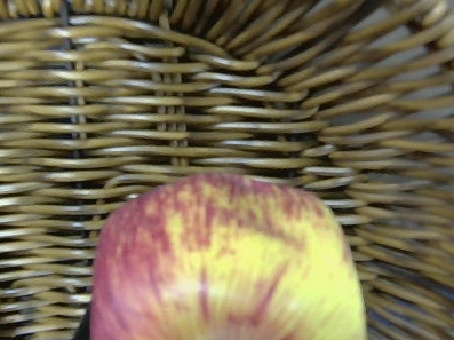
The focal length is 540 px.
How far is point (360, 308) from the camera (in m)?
0.11
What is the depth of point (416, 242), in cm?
16.0
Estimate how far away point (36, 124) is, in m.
0.16
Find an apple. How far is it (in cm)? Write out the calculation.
Pixel: (228, 308)
Edges: (93, 294), (361, 294)
Apparent size = 361 − 93 = 268 px
True size ≈ 5.6 cm
Distance from the camera = focal length × true size / apparent size = 540 × 5.6 / 268 = 11.3 cm
